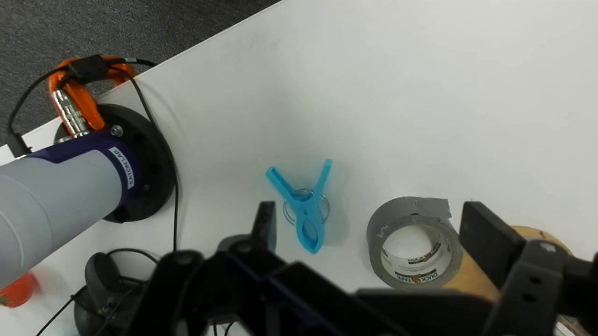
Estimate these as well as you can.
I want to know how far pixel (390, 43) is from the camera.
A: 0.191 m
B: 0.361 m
B
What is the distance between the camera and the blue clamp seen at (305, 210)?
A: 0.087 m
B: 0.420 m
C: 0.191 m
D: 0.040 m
B
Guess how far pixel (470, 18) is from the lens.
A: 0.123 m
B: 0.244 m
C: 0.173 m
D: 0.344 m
D
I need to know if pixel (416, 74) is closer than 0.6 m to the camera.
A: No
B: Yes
B
